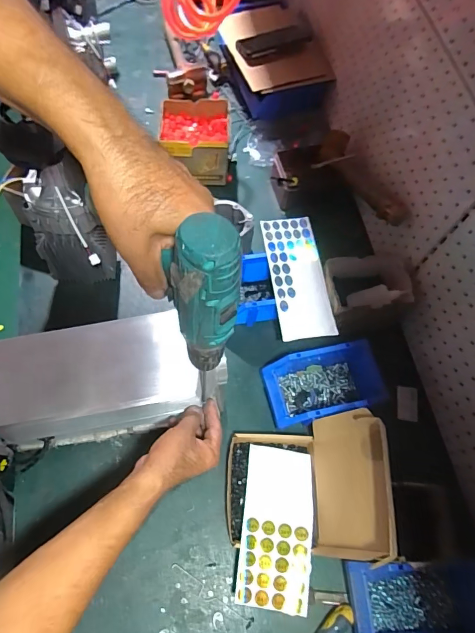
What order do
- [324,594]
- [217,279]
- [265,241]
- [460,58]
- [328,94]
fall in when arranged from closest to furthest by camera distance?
[217,279], [324,594], [460,58], [265,241], [328,94]

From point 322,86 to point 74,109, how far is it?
0.891m

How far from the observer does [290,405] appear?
689 mm

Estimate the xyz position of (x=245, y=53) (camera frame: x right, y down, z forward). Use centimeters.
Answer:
(0.3, -58.7, 102.3)

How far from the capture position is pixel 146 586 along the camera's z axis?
0.516 metres

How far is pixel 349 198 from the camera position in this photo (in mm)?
897

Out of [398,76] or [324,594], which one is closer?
[324,594]

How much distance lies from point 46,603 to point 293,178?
851 millimetres

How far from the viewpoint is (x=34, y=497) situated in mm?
560

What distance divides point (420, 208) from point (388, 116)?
0.205 metres

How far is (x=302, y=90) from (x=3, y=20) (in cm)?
88.2

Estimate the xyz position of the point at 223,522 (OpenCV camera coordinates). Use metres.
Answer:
(-0.024, 0.343, 0.577)

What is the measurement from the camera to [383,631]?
525mm

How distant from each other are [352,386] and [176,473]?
0.415 m

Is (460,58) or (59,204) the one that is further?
(460,58)

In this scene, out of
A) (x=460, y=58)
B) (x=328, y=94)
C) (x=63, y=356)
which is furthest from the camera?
(x=328, y=94)

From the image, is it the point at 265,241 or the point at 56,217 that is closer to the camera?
the point at 56,217

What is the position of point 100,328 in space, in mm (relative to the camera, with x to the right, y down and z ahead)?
(-192, 22, 510)

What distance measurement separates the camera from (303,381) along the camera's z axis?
0.713 m

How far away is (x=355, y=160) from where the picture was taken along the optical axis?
893 millimetres

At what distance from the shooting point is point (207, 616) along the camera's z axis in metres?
0.509

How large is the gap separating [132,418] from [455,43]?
70.3cm

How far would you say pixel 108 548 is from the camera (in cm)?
34.4
